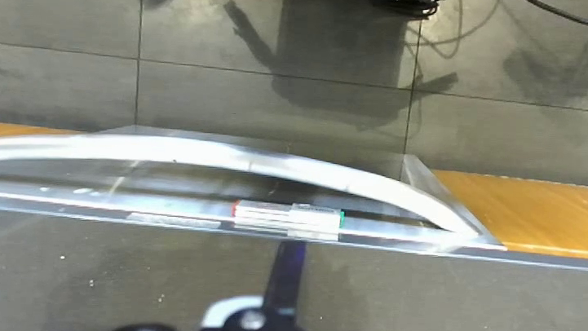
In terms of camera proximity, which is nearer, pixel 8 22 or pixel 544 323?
pixel 544 323

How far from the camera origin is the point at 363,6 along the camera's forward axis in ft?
4.068

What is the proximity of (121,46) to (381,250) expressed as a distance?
0.959 meters

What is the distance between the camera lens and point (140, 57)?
130.0cm

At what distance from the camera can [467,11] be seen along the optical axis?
1223mm

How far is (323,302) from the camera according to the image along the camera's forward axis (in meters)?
0.512

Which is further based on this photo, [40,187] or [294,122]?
[294,122]

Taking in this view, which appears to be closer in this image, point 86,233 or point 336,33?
point 86,233

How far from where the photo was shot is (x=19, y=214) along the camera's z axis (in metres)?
0.527

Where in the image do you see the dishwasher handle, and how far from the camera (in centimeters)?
(163, 147), 62.7 centimeters

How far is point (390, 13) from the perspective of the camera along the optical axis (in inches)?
48.71

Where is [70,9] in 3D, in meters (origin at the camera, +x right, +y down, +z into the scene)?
(-0.447, -0.314, 1.299)

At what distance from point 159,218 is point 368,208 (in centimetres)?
20.0

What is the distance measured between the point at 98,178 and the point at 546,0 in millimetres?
974

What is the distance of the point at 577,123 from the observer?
1.232m

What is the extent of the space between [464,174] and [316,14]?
1.482ft

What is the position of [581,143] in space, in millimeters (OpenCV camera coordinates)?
(620, -50, 1235)

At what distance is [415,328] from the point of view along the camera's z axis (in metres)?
0.507
